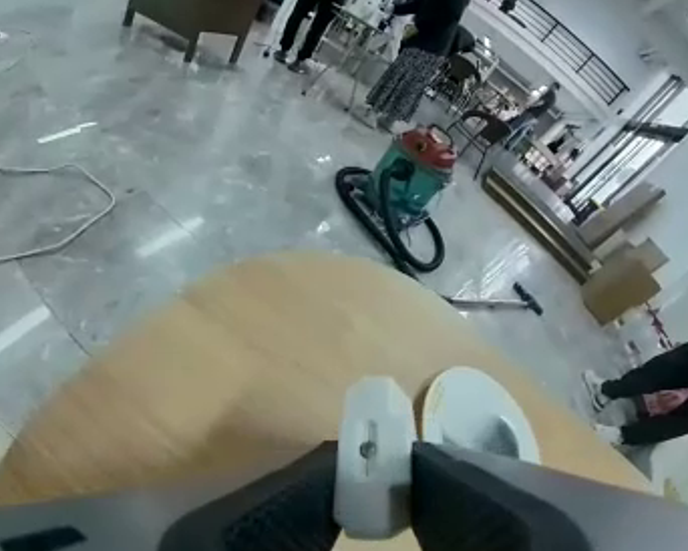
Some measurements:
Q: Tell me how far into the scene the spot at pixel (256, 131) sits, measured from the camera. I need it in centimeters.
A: 140.3 cm
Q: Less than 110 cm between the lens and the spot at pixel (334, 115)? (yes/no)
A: no
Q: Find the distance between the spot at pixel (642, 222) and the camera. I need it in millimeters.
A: 2844 mm
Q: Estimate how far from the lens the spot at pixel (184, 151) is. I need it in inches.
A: 41.5 in
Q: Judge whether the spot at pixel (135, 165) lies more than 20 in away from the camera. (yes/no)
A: yes
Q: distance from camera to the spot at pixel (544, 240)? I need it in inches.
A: 116.7 in
